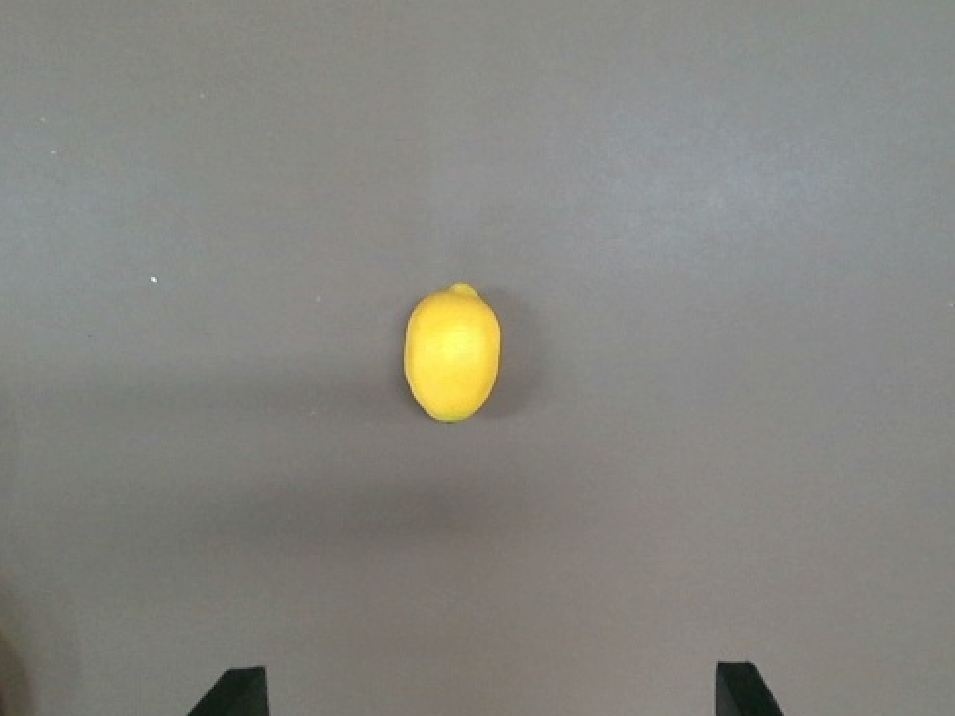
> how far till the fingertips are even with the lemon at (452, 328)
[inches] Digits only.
13.1
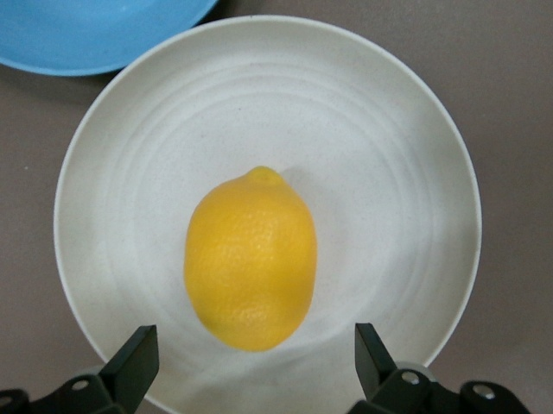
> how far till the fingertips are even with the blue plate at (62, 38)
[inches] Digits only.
1.5
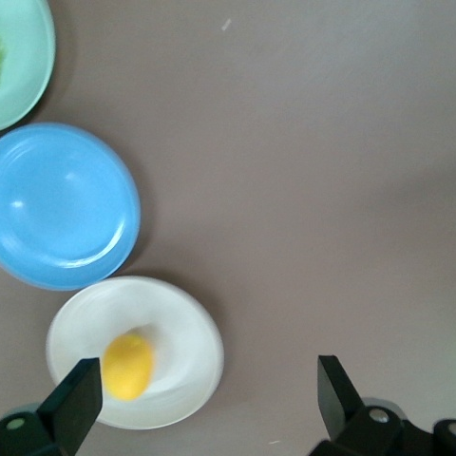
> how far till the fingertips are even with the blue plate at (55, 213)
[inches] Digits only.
11.5
